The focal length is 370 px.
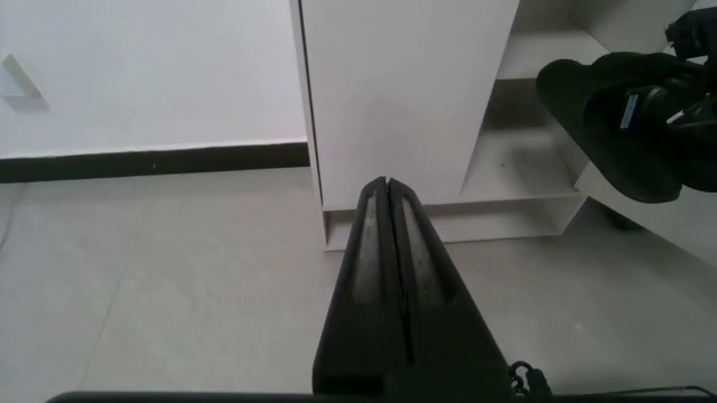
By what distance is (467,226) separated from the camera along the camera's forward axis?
0.674 metres

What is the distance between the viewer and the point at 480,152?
2.044 ft

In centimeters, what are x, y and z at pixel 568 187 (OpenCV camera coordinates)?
(34.8, -3.1, 58.2)

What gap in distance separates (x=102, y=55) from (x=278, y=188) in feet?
1.167

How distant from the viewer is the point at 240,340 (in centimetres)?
55.1

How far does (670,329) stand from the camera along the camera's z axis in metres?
0.576

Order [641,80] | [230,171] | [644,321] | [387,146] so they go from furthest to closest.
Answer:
[230,171]
[644,321]
[387,146]
[641,80]

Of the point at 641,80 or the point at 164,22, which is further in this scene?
the point at 164,22

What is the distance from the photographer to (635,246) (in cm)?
66.9

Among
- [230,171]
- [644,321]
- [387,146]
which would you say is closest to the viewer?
[387,146]

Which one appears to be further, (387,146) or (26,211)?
(26,211)

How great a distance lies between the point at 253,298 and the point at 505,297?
0.416m

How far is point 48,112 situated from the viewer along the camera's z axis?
63.4 centimetres

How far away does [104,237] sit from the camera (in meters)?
0.654

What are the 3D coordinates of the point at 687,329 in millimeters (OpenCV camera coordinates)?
(543, 201, 577)

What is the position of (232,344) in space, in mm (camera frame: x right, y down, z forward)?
(-183, 208, 547)

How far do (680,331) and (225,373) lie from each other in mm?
717

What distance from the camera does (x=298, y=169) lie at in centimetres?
74.5

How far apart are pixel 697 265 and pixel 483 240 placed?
390 millimetres

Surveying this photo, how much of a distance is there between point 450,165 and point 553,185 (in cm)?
20.9

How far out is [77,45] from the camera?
1.838ft

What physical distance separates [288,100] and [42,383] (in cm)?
57.0

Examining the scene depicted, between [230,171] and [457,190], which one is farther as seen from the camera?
[230,171]
